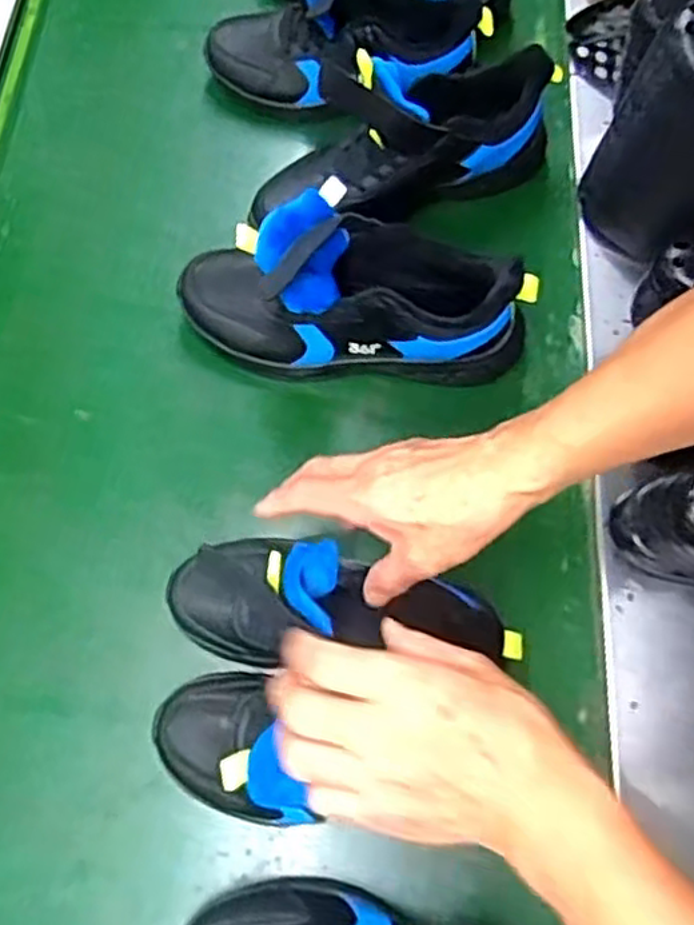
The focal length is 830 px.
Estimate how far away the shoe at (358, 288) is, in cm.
66.6
